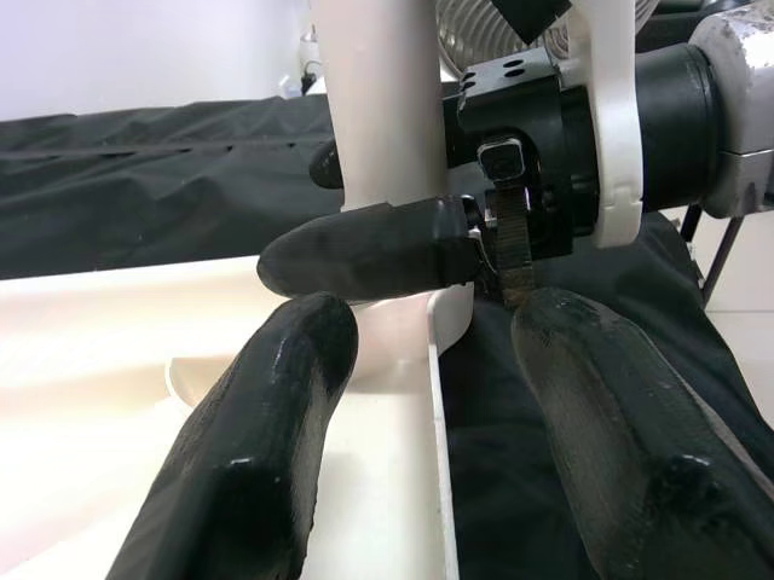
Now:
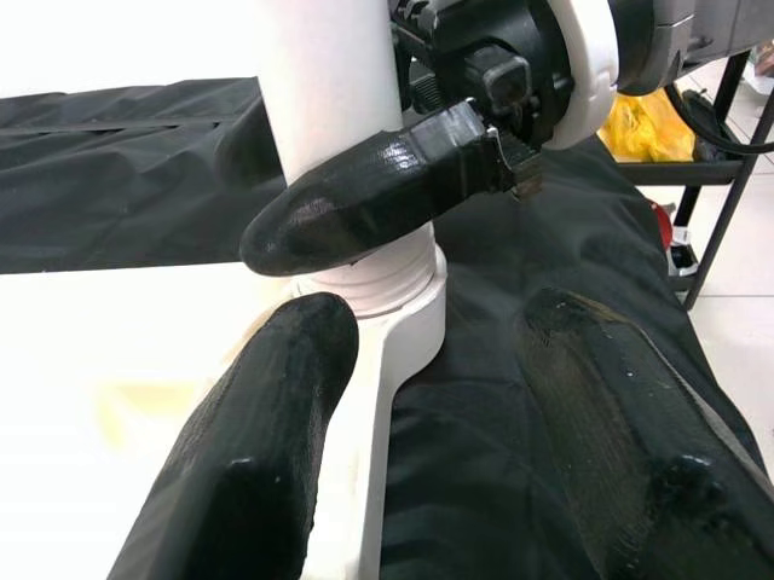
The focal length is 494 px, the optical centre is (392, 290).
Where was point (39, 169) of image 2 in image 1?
[51, 195]
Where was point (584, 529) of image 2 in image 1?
on the gripper
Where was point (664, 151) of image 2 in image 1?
hidden
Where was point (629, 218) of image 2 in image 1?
[661, 248]
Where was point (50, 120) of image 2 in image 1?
[60, 143]
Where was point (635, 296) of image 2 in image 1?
[674, 332]
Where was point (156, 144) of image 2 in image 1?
[170, 169]
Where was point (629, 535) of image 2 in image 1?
on the gripper
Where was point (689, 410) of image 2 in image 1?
on the gripper
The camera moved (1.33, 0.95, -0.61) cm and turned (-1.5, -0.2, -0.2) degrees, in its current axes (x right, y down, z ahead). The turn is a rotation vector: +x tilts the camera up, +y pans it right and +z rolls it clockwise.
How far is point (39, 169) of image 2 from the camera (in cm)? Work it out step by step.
Match in image 1: (51, 195)
Lens distortion: small
Corrected for the turn = (51, 195) rotated by (1.5, 0.2, 0.2) degrees = (52, 181)
Disparity in x = 52 - 39 = 13 px
Pixels from centre = 52 - 392 = -340 px
Depth = (focal length * move right - pixels from centre * move ahead) / disparity = (494 * 1.33 - (-340) * (-0.61)) / 13 = (657.02 - 207.4) / 13 = 449.62 / 13 = 34.6 cm
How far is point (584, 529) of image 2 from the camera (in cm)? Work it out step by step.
Match in image 1: it moves with the camera, so can't triangulate
Estimated depth: about 7.2 cm
